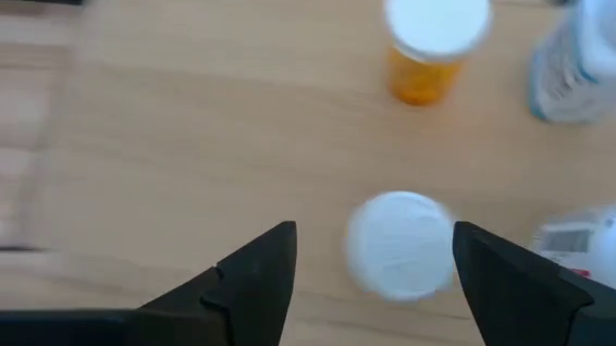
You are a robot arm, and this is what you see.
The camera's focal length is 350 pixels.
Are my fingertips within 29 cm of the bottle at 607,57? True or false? True
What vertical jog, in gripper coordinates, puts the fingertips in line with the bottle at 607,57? Up 5.0 cm
